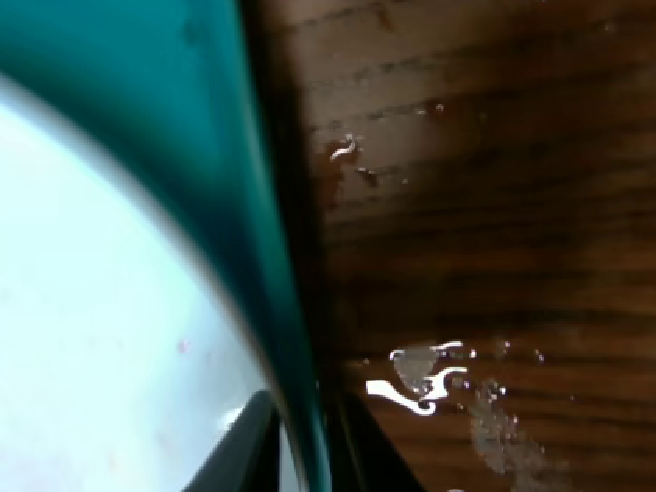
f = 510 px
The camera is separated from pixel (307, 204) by 97 millimeters.
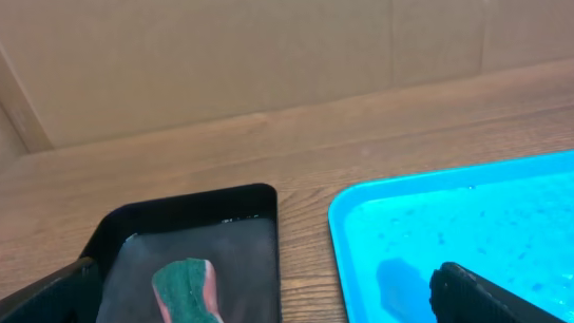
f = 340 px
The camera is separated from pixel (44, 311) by 69 millimeters.
